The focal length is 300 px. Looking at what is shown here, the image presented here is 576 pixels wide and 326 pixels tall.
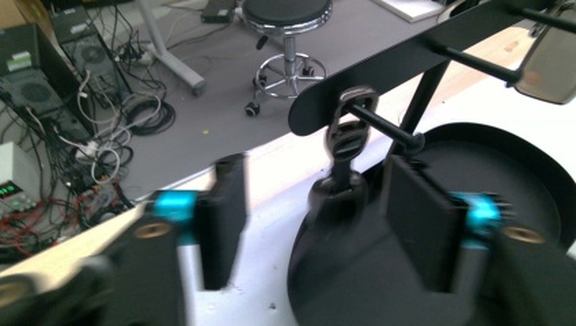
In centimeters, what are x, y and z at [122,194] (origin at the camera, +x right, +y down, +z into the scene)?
(-60.6, 11.6, 107.6)

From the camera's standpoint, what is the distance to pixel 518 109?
15.01 inches

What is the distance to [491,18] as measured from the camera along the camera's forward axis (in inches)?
6.42

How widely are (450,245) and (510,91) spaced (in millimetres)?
443

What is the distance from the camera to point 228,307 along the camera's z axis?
246mm

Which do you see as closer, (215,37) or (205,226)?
(205,226)

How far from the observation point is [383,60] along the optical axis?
0.132m

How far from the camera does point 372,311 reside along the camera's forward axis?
23.8 cm

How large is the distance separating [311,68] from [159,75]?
791 mm

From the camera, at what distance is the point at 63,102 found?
112.5 centimetres

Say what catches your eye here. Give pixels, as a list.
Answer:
- peg (381, 125)

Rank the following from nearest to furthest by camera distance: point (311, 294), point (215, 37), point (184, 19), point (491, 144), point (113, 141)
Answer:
point (311, 294)
point (491, 144)
point (113, 141)
point (215, 37)
point (184, 19)

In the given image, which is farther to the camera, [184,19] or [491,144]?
[184,19]

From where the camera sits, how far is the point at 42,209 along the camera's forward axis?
1059 millimetres

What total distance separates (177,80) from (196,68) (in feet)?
0.413

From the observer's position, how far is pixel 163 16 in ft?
6.304

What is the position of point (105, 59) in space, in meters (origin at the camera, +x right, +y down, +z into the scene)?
(-0.781, -0.445, 1.250)

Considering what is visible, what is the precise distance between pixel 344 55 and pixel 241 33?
2.149ft
